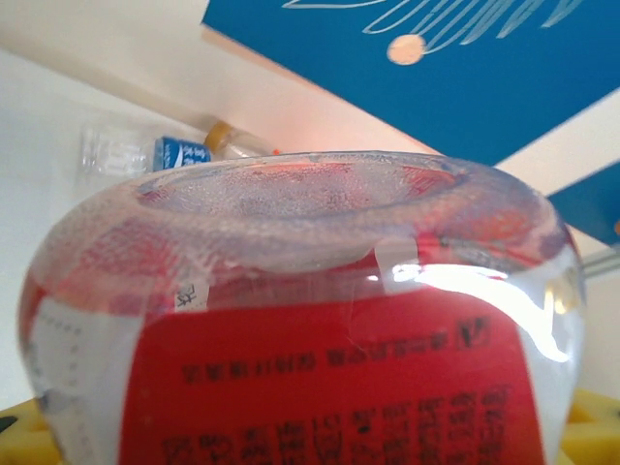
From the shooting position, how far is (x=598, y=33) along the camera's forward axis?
0.366 meters

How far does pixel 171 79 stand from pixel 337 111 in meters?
0.195

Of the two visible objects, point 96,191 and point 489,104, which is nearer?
point 96,191

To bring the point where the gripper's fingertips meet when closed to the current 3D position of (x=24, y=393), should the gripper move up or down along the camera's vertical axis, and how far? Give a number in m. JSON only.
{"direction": "down", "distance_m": 0.087}

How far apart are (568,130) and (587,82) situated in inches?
2.81

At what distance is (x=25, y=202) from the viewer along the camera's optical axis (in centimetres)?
33.8

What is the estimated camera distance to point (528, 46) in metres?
0.380

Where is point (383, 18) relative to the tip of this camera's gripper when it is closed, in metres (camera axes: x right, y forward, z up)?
(0.068, 0.269, 0.239)

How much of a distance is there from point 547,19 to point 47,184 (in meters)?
0.496

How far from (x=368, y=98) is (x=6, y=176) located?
1.221 feet

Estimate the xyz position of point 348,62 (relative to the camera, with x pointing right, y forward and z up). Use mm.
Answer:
(40, 405, 181)

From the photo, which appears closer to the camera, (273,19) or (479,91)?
(273,19)

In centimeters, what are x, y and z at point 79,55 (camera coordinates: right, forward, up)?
(-24.9, 40.7, 19.0)

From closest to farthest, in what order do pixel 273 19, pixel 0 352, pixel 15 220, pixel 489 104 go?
pixel 0 352
pixel 15 220
pixel 273 19
pixel 489 104

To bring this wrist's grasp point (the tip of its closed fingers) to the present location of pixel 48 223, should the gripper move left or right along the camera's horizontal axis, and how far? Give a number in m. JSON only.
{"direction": "left", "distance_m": 0.238}

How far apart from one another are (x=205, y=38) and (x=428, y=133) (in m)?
0.285

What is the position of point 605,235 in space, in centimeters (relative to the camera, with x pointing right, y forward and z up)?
(53.0, 67.7, -0.7)

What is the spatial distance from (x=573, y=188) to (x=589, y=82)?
20.3 centimetres

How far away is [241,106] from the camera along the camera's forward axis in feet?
1.507

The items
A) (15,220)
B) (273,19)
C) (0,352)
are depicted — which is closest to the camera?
(0,352)

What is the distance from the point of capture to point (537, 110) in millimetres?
447

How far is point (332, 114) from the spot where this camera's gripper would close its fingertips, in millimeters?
414

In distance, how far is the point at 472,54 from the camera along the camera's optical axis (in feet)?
1.281

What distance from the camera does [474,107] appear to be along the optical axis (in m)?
0.447

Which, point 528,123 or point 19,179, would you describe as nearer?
point 19,179

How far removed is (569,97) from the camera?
429 mm

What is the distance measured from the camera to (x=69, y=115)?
0.393 metres
